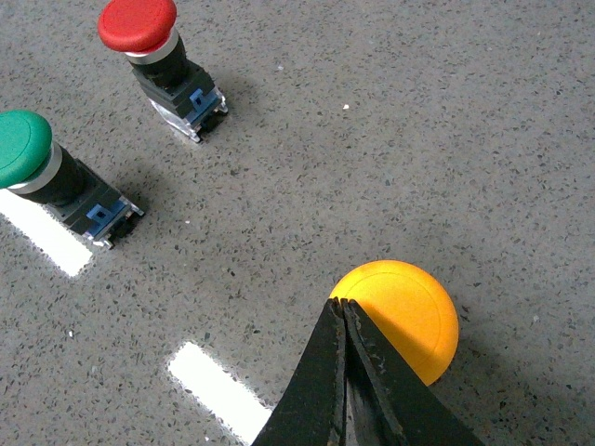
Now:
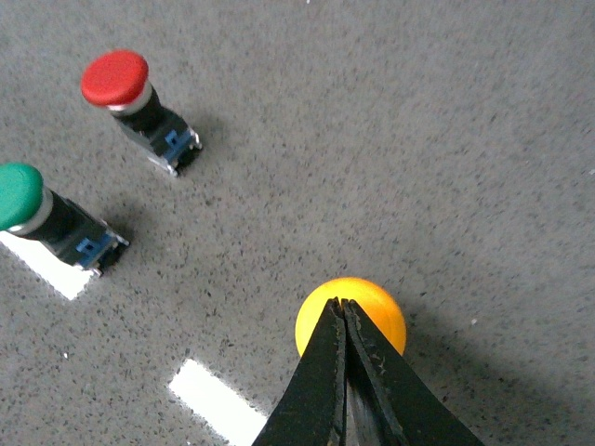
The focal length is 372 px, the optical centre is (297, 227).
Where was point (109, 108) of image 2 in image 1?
[129, 54]
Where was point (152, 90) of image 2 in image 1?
[179, 38]
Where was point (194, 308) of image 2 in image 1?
[216, 289]
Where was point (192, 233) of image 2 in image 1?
[215, 206]
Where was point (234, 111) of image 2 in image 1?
[264, 73]
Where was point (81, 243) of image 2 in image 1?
[92, 210]
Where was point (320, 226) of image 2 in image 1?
[360, 203]
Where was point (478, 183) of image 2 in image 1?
[540, 164]
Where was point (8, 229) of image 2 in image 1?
[10, 187]
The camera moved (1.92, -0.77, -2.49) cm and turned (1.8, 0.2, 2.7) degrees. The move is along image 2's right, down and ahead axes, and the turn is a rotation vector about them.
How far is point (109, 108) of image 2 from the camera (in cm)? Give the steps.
Same point in image 1: (129, 54)
Lens distortion: small
With the camera's turn undone = (129, 54) rotated by (-1.8, -0.2, -2.7) degrees = (122, 76)
Parallax in y = 76 − 108 = -32 px
Pixels from centre = 76 − 227 = -151 px
Depth = (focal length × move down − pixels from centre × move ahead) ÷ parallax = (372 × (-0.77) − (-151) × (-2.49)) ÷ (-32) = (-286.44 − 375.99) ÷ (-32) = -662.43 ÷ (-32) = 20.7 cm
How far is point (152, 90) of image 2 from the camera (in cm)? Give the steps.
Same point in image 1: (179, 38)
Lens distortion: small
With the camera's turn undone = (179, 38) rotated by (-1.8, -0.2, -2.7) degrees = (171, 58)
Parallax in y = 58 − 90 = -32 px
Pixels from centre = 58 − 227 = -169 px
Depth = (focal length × move down − pixels from centre × move ahead) ÷ parallax = (372 × (-0.77) − (-169) × (-2.49)) ÷ (-32) = (-286.44 − 420.81) ÷ (-32) = -707.25 ÷ (-32) = 22.1 cm
